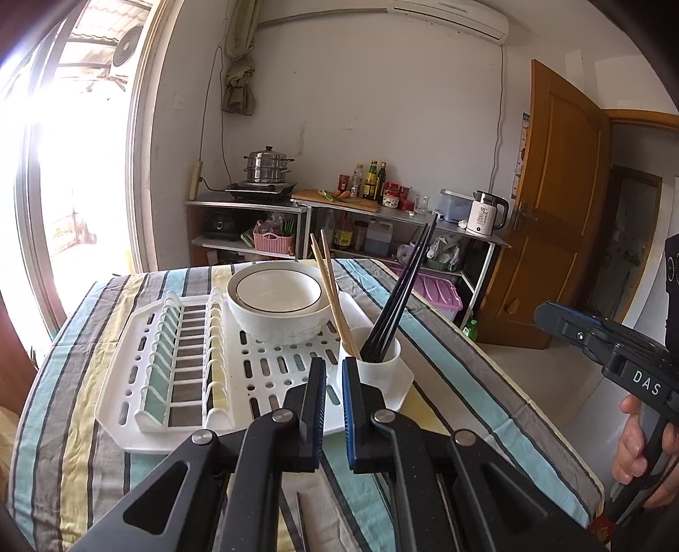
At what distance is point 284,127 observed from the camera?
4.786 feet

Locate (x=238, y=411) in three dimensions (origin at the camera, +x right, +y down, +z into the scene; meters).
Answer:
(-0.106, 0.124, 0.251)

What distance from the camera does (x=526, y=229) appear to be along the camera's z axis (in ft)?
3.96

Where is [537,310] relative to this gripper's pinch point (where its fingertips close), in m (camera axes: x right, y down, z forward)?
(0.140, -0.026, 0.011)

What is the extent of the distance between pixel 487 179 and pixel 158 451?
2.00m

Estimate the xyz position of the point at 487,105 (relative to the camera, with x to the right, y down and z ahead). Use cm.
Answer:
(102.1, -129.1, 117.4)

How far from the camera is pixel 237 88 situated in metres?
1.23

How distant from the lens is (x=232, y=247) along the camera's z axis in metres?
1.41

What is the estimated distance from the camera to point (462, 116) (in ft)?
4.13

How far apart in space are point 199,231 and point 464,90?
1994 millimetres

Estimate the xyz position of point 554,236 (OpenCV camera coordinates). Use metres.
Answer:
(1.383, -0.386, 1.192)

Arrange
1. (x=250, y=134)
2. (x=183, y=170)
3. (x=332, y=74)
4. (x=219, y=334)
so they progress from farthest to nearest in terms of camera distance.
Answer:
(x=250, y=134)
(x=332, y=74)
(x=183, y=170)
(x=219, y=334)

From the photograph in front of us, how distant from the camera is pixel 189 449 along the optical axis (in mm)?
60

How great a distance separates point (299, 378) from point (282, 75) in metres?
1.90

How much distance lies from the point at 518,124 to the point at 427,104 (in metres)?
0.70

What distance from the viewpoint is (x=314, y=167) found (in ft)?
5.17

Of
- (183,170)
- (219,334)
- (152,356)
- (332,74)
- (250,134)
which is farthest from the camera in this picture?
(250,134)

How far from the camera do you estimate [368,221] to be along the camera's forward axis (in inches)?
63.89

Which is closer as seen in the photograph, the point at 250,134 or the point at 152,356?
the point at 152,356

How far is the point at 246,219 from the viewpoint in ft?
4.83

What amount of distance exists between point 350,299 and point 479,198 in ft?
3.72

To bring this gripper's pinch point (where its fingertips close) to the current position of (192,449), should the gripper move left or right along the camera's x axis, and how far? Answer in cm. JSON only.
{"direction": "left", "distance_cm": 4.3}

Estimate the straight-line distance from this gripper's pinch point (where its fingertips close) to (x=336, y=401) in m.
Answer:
0.17

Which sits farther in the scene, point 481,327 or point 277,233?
point 481,327

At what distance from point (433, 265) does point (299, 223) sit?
894 mm

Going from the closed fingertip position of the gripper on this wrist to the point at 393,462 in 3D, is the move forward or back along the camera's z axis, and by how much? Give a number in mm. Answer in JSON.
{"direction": "back", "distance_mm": 66}
